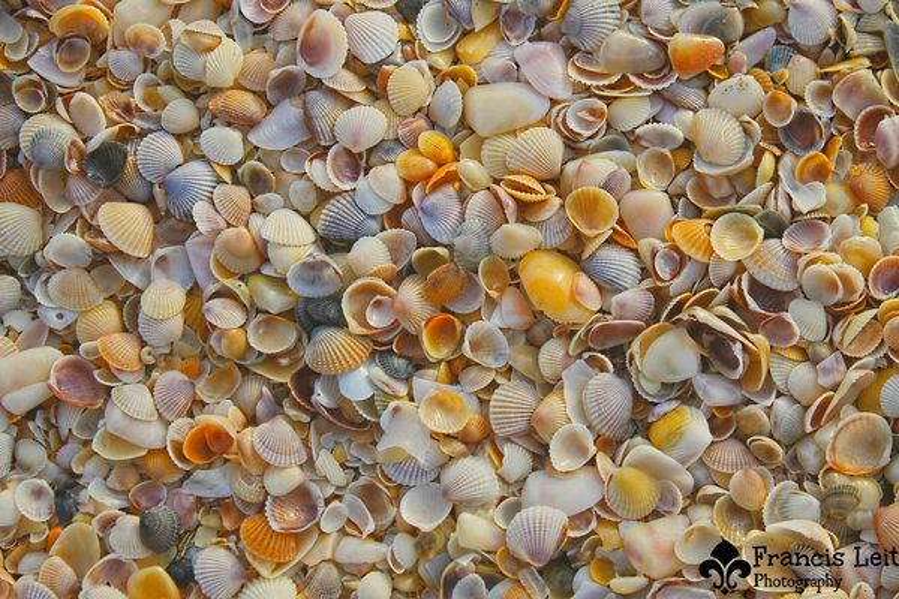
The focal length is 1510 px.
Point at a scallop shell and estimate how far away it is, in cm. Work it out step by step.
Pixel: (321, 44)
Opposite edges: (319, 77), (324, 11)
Size in pixels = √((324 - 319)² + (77 - 11)²) = 66 px
Physical size ≈ 2.5 cm
Distance = focal length · physical size / size in pixels = 1510 · 2.5 / 66 = 57.2 cm
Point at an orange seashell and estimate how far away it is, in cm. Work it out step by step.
Pixel: (553, 285)
Opposite edges: (529, 252), (580, 322)
Size in pixels = √((580 - 529)² + (322 - 252)²) = 87 px
Physical size ≈ 3.1 cm
Distance = focal length · physical size / size in pixels = 1510 · 3.1 / 87 = 53.8 cm
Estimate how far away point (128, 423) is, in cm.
56.1
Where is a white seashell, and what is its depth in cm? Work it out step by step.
Pixel: (537, 535)
Opposite edges: (513, 554), (564, 512)
Size in pixels = √((564 - 513)² + (554 - 512)²) = 66 px
Physical size ≈ 2.3 cm
Distance = focal length · physical size / size in pixels = 1510 · 2.3 / 66 = 52.6 cm
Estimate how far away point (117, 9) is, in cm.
59.0
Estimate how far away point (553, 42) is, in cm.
57.6
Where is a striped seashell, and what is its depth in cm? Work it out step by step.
Pixel: (336, 351)
Opposite edges: (306, 352), (370, 349)
Size in pixels = √((370 - 306)² + (352 - 349)²) = 64 px
Physical size ≈ 2.4 cm
Distance = focal length · physical size / size in pixels = 1510 · 2.4 / 64 = 56.6 cm
